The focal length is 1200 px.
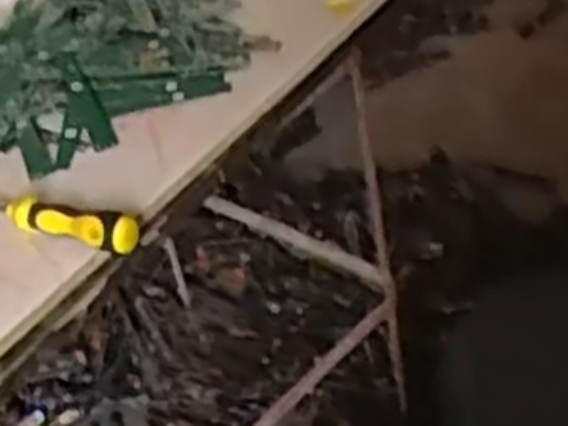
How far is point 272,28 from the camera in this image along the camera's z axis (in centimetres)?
81.9

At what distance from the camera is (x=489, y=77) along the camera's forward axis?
132.8 centimetres

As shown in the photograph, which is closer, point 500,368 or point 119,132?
point 500,368

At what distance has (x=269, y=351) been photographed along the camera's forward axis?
3.733ft

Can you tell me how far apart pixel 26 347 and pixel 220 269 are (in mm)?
603

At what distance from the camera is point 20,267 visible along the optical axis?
0.637m

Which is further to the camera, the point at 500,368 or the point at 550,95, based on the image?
the point at 550,95

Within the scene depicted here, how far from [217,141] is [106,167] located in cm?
6.8

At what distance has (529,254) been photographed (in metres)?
1.174

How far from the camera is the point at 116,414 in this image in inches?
43.81

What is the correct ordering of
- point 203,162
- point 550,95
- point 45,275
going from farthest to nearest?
point 550,95 > point 203,162 > point 45,275

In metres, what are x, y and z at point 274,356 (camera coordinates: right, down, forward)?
(-0.010, 0.134, 1.132)

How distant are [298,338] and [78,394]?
21.3cm

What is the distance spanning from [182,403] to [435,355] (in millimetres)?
237

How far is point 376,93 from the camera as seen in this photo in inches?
53.48

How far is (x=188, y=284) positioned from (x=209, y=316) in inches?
1.68

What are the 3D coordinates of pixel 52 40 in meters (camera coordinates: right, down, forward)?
(-0.156, -0.117, 0.802)

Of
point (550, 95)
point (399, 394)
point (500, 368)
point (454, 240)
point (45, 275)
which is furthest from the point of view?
point (550, 95)

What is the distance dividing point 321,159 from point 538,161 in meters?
0.238

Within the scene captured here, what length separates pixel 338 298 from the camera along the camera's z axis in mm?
1114

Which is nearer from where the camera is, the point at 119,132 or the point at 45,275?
the point at 45,275

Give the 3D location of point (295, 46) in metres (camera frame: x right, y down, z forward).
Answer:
(0.008, -0.112, 0.811)

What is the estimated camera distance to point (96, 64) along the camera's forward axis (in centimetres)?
77.2
